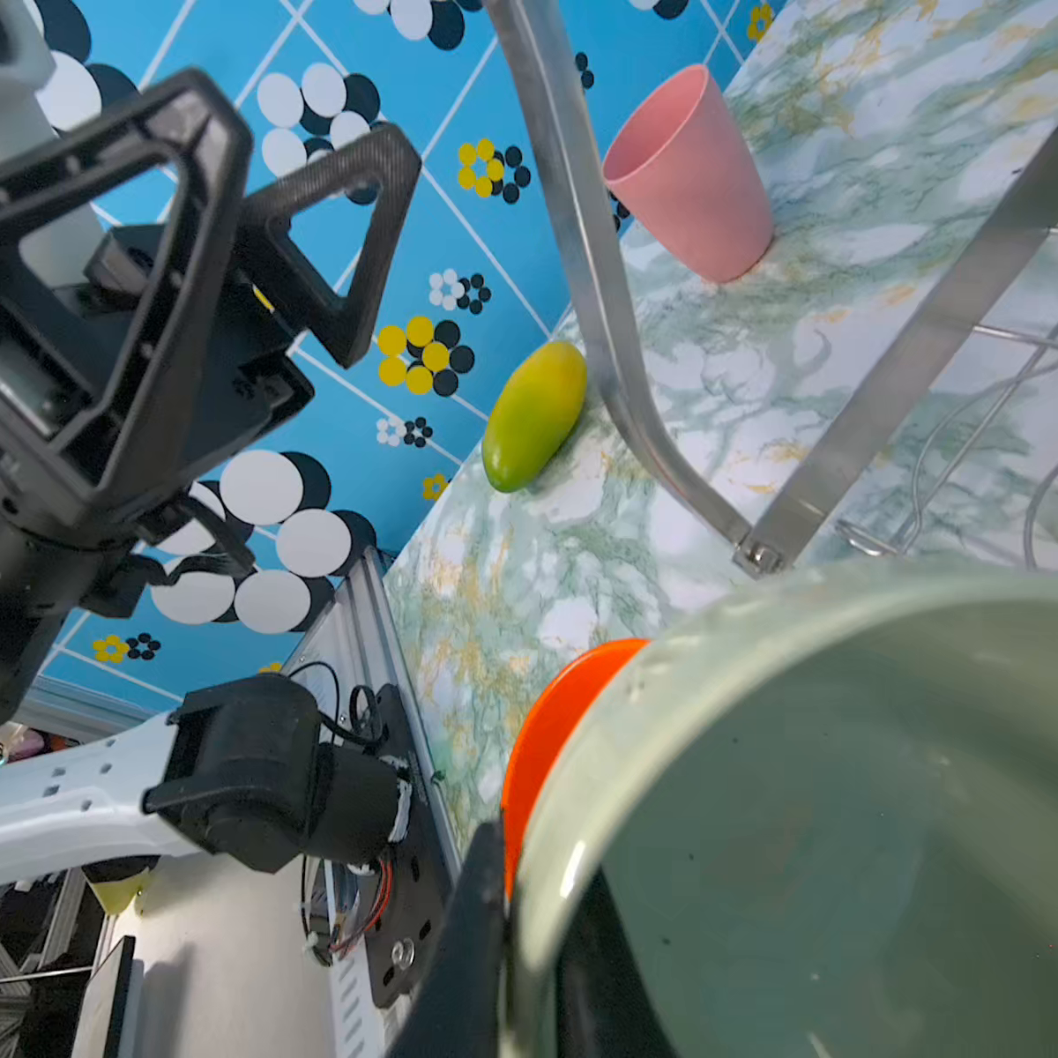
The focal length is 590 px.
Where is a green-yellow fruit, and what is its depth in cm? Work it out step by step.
Location: (541, 398)
Endpoints: (498, 397), (567, 435)
Apparent size = sqrt((567 - 498)**2 + (435 - 397)**2) = 79 px
True size ~ 6.0 cm
Distance from the camera = focal length * true size / apparent size = 590 * 6.0 / 79 = 44.8 cm
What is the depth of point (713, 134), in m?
0.347
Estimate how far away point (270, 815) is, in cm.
32.5
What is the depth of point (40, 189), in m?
0.124
